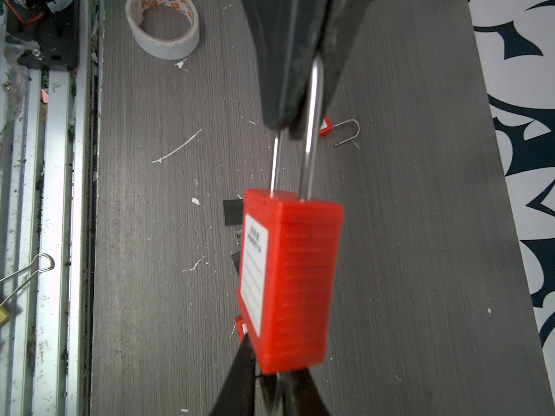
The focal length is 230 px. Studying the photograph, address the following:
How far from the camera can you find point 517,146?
18.94 inches

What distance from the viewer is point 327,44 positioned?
62 millimetres

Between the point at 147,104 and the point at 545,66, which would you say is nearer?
the point at 147,104

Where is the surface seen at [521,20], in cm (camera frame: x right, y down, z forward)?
(47.1, -34.0, 47.0)

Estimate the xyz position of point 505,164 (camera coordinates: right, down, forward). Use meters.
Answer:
(0.473, -0.084, 0.498)

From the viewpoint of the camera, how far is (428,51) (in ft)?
1.582

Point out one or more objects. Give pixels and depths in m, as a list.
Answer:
- lock [299,281]: 0.062 m
- key [279,392]: 0.071 m

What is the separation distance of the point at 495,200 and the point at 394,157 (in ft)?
0.765

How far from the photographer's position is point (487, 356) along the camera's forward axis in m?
0.402

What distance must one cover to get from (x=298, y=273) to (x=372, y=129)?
41.1 centimetres

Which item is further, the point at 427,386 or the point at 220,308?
the point at 427,386

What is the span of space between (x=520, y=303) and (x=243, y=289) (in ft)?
1.955

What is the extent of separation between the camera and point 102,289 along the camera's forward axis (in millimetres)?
269

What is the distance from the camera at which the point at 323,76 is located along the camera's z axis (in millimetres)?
64

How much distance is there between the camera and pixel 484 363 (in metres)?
0.398

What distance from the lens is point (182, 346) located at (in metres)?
0.281

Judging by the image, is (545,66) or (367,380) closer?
(367,380)

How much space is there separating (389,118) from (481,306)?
0.348m
